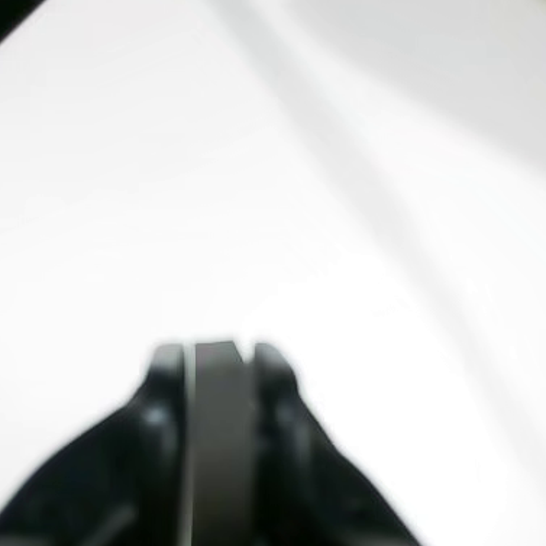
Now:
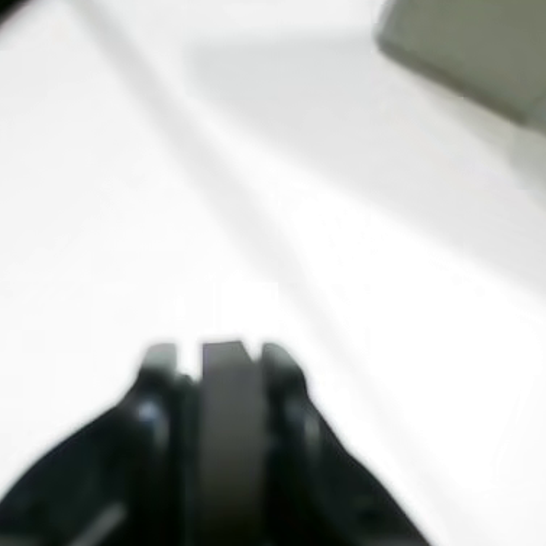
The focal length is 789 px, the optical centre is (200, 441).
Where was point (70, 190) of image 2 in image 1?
[156, 131]
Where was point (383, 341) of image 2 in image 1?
[498, 304]
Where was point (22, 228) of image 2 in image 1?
[103, 173]
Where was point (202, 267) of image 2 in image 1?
[297, 218]
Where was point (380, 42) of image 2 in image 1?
out of view
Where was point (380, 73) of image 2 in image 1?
out of view
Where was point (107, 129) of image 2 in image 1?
[198, 61]
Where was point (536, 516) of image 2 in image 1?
out of view
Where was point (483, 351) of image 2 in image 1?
out of view
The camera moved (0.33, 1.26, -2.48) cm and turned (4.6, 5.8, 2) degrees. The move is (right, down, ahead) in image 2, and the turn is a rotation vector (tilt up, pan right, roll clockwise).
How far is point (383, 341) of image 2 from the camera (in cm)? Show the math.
In image 1: (498, 304)
Lens distortion: small
With the camera's turn undone = (498, 304) rotated by (-4.6, -5.8, -2) degrees = (404, 363)
Disparity in y = 363 - 341 = 22 px
Pixels from centre = 363 - 441 = -78 px
Depth = (focal length · move down - pixels from centre · move ahead) / disparity = (789 · 1.26 - (-78) · (-2.48)) / 22 = (994.14 - 193.44) / 22 = 800.7 / 22 = 36.4 cm
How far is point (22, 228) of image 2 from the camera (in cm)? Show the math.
In image 1: (103, 173)
Lens distortion: small
With the camera's turn undone = (103, 173) rotated by (-4.6, -5.8, -2) degrees = (16, 243)
Disparity in y = 243 - 228 = 15 px
Pixels from centre = 243 - 441 = -198 px
Depth = (focal length · move down - pixels from centre · move ahead) / disparity = (789 · 1.26 - (-198) · (-2.48)) / 15 = (994.14 - 491.04) / 15 = 503.1 / 15 = 33.5 cm
